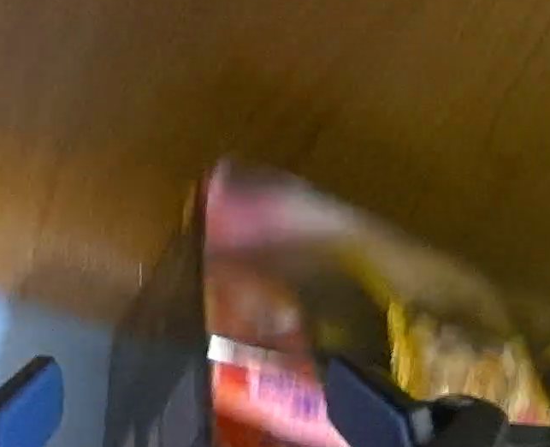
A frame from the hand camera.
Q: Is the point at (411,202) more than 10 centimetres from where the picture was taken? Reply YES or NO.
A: YES
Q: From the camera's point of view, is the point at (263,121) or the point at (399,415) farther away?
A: The point at (263,121)
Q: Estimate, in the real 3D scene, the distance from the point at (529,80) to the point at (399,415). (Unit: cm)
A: 15.3 centimetres
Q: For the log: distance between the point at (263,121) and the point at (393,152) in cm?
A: 4.9 centimetres
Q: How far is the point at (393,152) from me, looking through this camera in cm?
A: 22.9 centimetres
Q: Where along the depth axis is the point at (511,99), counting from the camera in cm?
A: 21.7 centimetres
